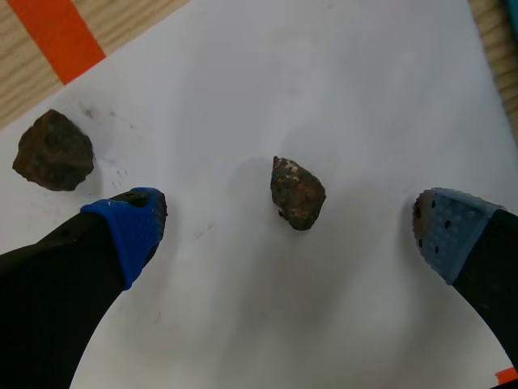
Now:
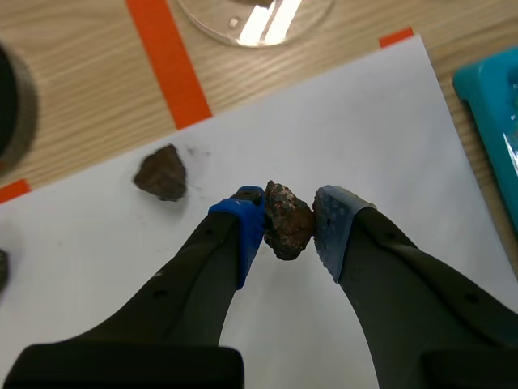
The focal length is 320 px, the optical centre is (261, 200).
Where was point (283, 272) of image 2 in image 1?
[236, 253]
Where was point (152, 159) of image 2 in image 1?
[30, 136]
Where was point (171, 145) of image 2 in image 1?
[52, 111]
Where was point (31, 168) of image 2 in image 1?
out of view
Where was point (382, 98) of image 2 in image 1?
out of view
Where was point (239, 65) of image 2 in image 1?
out of view
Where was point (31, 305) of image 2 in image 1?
out of view
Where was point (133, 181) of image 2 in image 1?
[14, 168]
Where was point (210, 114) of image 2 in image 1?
[102, 53]
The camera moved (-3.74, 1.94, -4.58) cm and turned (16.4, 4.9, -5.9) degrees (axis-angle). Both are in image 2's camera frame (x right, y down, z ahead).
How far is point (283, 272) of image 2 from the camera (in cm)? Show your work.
In image 1: (236, 253)
Lens distortion: small
Corrected for the turn = (236, 253) rotated by (-16.4, -4.9, 5.9) degrees = (193, 351)
Parallax in x = 193 - 283 = -90 px
Pixels from centre = 193 - 261 = -68 px
Depth = (focal length * move right - pixels from centre * move ahead) / parallax = (320 * (-3.74) - (-68) * (-4.58)) / (-90) = (-1196.8 - 311.44) / (-90) = -1508.24 / (-90) = 16.8 cm
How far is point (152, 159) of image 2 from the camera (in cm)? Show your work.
In image 1: (30, 136)
Lens distortion: small
Corrected for the turn = (30, 136) rotated by (-16.4, -4.9, 5.9) degrees = (-4, 201)
Parallax in x = -4 - 152 = -156 px
Pixels from centre = -4 - 261 = -265 px
Depth = (focal length * move right - pixels from centre * move ahead) / parallax = (320 * (-3.74) - (-265) * (-4.58)) / (-156) = (-1196.8 - 1213.7) / (-156) = -2410.5 / (-156) = 15.5 cm
